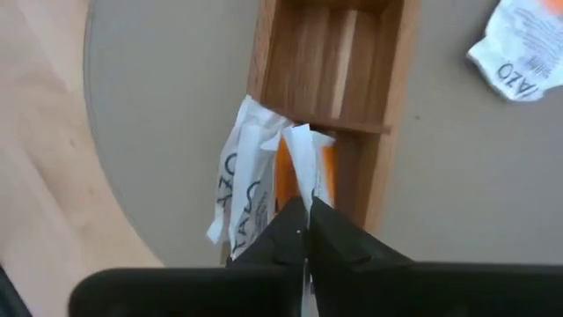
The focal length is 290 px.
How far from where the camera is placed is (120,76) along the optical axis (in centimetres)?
18.8

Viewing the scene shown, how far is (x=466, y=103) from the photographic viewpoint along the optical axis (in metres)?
0.190

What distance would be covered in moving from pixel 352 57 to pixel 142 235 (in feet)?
0.601

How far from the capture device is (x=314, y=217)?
3.43 inches

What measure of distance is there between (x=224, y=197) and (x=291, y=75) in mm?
94

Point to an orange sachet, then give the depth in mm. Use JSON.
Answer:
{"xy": [303, 167], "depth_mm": 104}

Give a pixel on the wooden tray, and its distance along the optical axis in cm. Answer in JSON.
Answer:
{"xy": [353, 79], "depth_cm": 18.2}

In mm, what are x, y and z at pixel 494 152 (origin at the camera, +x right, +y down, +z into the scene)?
(147, -5, 192)

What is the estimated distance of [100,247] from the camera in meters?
0.197

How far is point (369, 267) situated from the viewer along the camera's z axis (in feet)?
0.188

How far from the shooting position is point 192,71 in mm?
188

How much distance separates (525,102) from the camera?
190mm

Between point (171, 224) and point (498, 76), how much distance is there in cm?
23.7

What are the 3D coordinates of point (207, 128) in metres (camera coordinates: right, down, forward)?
(-0.048, -0.021, 0.190)

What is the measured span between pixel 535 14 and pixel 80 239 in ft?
1.104

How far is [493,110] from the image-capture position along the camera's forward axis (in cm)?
19.1
